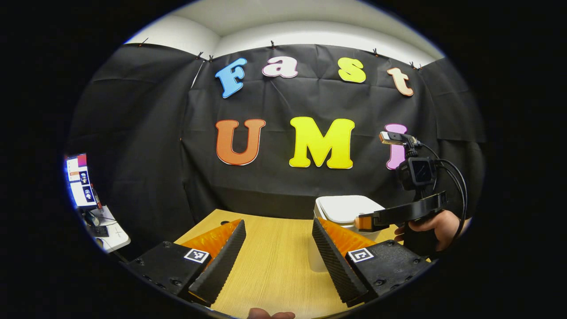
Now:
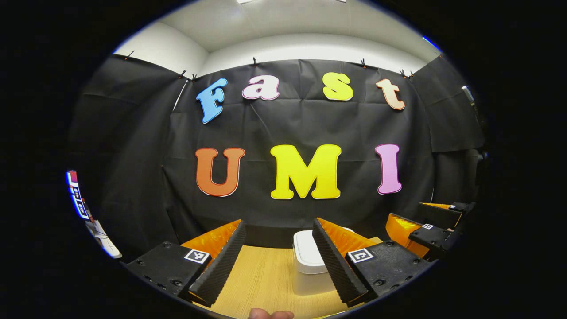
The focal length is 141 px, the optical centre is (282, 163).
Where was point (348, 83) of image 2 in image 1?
[361, 68]
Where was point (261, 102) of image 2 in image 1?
[280, 79]
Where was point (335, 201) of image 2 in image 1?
[348, 172]
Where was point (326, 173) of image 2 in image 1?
[341, 144]
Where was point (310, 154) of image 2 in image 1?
[327, 126]
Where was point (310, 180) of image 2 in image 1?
[326, 149]
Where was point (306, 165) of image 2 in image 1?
[323, 135]
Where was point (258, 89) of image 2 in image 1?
[278, 68]
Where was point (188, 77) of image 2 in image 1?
[205, 58]
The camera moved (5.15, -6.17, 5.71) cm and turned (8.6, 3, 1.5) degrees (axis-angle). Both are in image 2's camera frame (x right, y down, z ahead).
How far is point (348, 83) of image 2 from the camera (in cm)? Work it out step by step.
In image 1: (361, 68)
Lens distortion: too large to triangulate
Depth ≈ 62.9 cm
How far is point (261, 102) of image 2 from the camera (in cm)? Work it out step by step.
In image 1: (280, 79)
Lens distortion: too large to triangulate
Depth ≈ 64.0 cm
